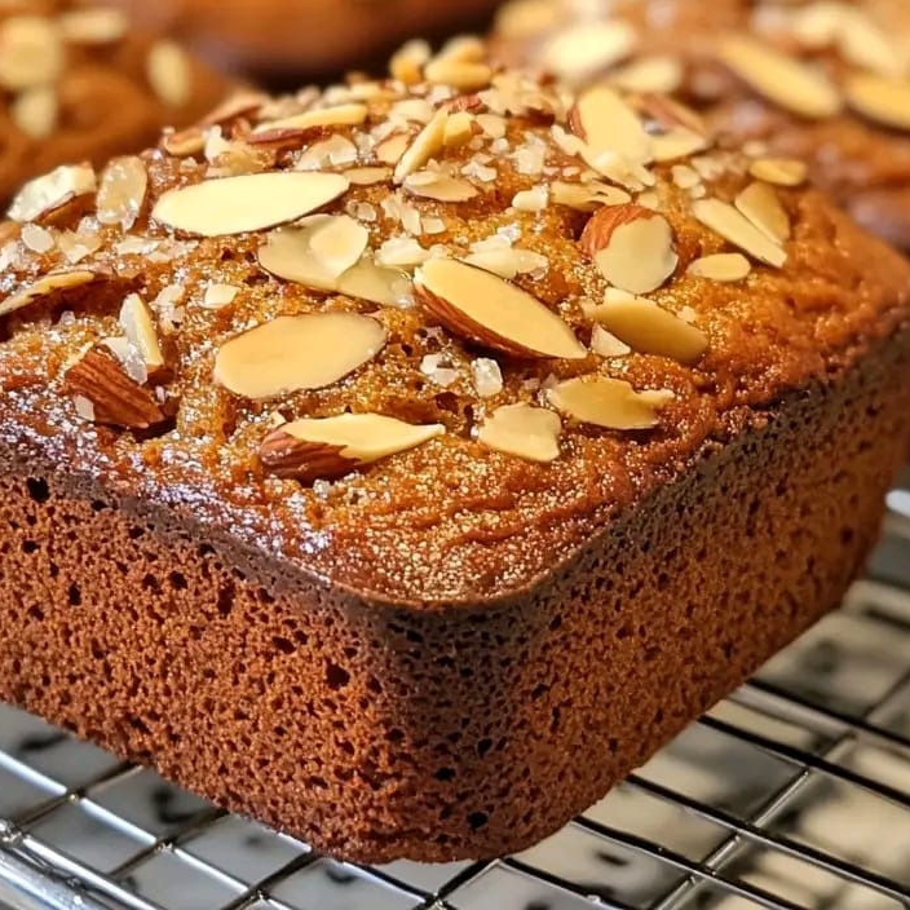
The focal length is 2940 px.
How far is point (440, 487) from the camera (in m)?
0.278
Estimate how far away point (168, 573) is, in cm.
28.9
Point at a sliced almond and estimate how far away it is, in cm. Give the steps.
Position in the image: (247, 201)
Opposite edges: (153, 215), (348, 185)
Apparent size = sqrt((348 - 153)^2 + (215 - 185)^2) = 197 px
Physical size ≈ 2.0 cm
Depth = focal length * physical size / apparent size = 2940 * 2.0 / 197 = 29.8 cm
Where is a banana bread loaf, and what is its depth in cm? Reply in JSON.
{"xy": [389, 447], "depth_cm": 28.0}
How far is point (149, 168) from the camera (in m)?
0.314
